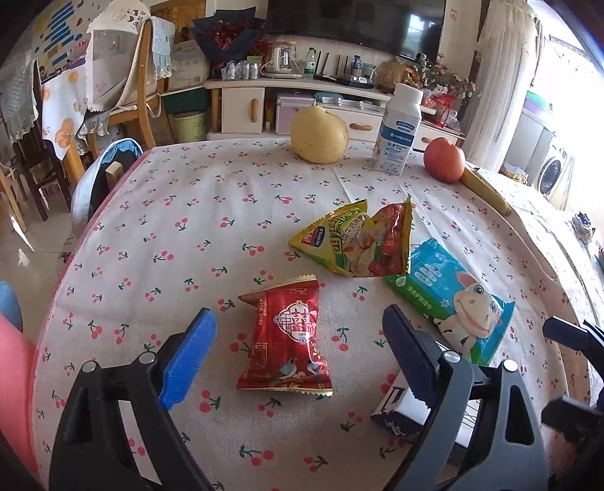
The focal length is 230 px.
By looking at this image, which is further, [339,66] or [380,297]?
[339,66]

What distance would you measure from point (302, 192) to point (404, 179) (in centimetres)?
16.5

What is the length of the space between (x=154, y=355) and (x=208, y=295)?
87 millimetres

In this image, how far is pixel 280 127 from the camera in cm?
119.8

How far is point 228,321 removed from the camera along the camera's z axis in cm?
14.2

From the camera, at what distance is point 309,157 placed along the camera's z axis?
292 mm

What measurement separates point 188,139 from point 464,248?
1.511 metres

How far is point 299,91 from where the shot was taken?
1.153m

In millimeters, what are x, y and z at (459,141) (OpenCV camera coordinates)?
(1232, -807, 1315)

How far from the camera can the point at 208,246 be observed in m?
0.184

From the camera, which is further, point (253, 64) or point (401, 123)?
point (253, 64)

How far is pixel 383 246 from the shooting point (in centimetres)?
14.0

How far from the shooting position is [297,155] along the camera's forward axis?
1.025 ft

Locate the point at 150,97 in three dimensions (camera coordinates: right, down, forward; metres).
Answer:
(-0.850, -0.856, 0.913)

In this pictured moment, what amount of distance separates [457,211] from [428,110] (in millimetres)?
1387

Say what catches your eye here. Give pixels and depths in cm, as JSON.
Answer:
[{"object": "banana", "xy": [487, 190], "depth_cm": 28.5}, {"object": "desk", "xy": [181, 211], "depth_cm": 21.3}, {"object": "wooden chair", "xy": [141, 94], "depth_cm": 76.6}, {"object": "red apple", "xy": [444, 159], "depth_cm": 30.1}, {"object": "white bottle", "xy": [399, 128], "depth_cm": 26.1}, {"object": "cherry-print tablecloth", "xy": [181, 234], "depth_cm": 19.1}]

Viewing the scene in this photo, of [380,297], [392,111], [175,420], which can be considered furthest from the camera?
[392,111]

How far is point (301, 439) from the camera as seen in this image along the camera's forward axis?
0.095 metres
